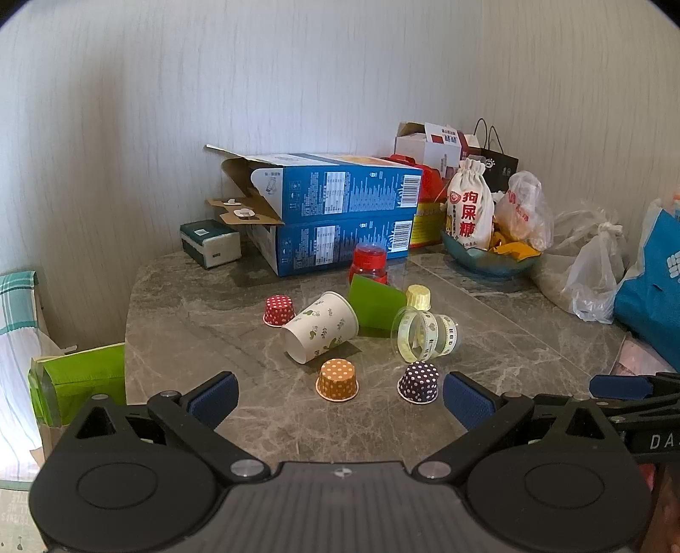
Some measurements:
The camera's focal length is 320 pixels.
Distance of the surface at x=441, y=105 from camera < 1200 mm? Yes or no? -> yes
How far does the camera sit from the surface at x=391, y=307, in millimeters? Just the number. -> 415
Can you measure the surface at x=441, y=105 to the surface at x=381, y=119, in millimeters? Just the number. -> 253
what depth is the surface at x=124, y=239 at
Use millimeters. Just the number. -> 580
What's the range from the camera to the surface at x=381, y=119, in millimeters? Just the number. -> 769
